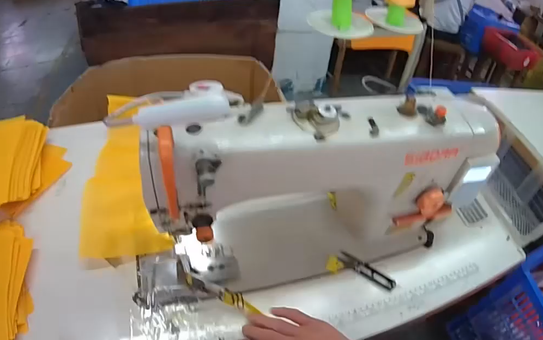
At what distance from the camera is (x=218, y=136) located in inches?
12.92

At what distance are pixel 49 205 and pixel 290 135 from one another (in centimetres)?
43.2

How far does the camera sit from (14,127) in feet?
1.59

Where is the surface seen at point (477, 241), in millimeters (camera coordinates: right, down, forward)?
(389, 139, 538)

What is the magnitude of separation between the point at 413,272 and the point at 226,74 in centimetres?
85.7

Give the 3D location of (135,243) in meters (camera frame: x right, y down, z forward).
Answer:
(-0.204, 0.112, 0.468)

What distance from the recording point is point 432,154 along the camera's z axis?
403mm

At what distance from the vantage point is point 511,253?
1.679ft

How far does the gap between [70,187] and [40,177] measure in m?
0.06

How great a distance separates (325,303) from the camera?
1.449 feet

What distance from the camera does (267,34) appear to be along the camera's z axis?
5.066 feet

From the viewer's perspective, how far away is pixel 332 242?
1.669ft

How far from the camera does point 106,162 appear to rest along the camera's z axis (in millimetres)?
553

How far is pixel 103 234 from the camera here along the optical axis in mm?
466

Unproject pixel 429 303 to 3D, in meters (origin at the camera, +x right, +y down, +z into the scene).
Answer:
(0.243, 0.207, 0.447)

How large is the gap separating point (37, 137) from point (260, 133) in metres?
0.48

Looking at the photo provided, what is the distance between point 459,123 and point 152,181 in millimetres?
399
